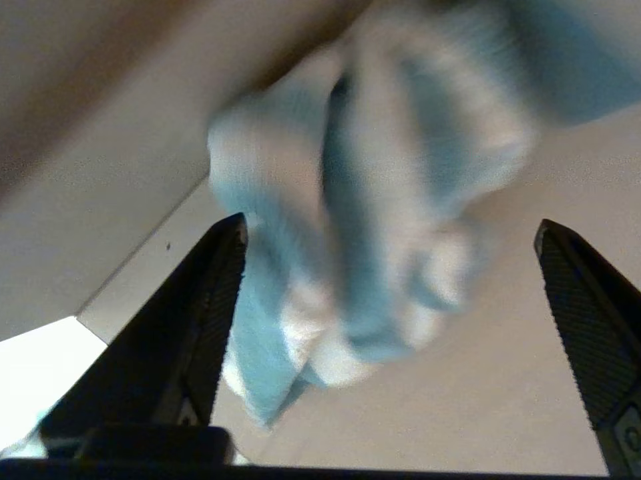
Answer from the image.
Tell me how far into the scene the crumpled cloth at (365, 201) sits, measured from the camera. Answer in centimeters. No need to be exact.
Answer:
About 20 cm
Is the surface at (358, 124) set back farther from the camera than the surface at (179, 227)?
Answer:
No
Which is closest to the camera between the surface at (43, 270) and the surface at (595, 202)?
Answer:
The surface at (43, 270)
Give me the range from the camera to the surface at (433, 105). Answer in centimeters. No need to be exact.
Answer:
About 20 cm
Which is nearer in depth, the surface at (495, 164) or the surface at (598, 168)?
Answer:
The surface at (495, 164)
